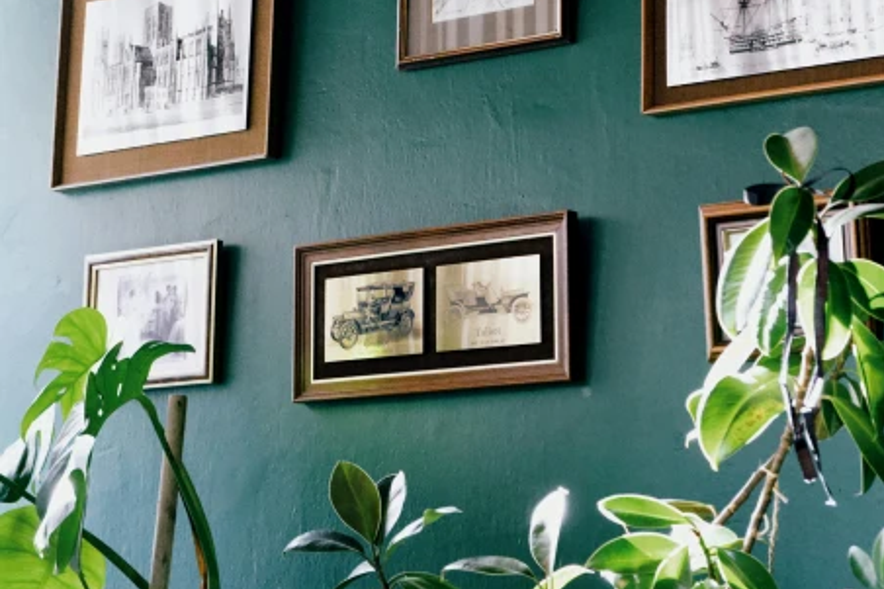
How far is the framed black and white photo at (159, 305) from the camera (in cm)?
340.6
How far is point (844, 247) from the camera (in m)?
2.803
